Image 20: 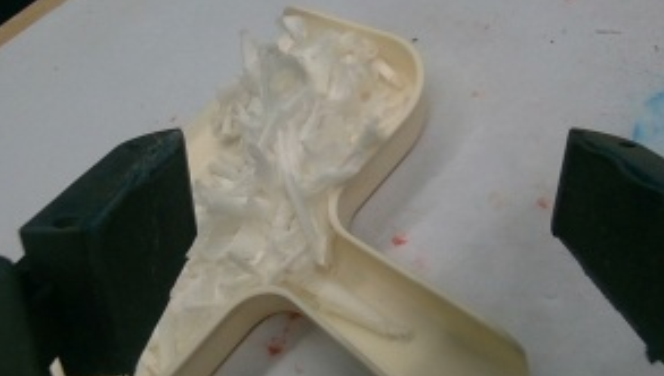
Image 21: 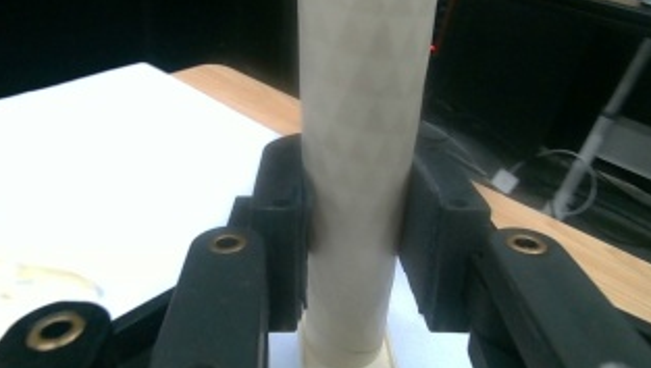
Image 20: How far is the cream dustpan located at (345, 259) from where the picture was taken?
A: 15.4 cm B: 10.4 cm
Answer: A
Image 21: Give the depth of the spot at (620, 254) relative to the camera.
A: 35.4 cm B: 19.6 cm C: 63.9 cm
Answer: A
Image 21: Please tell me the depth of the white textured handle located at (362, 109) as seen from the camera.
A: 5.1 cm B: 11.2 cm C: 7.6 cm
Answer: C
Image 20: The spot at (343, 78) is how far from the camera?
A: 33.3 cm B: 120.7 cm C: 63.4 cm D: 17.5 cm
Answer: D
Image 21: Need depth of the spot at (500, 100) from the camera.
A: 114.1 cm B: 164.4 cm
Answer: B
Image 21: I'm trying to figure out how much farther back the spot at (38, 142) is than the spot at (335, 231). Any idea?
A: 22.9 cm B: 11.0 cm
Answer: A
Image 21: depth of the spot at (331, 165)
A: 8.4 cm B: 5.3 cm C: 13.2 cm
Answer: A
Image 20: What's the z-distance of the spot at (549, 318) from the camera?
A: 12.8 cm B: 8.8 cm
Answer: A
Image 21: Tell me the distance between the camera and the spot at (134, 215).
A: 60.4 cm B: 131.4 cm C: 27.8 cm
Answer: C
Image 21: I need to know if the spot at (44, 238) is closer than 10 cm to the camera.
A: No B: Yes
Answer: A
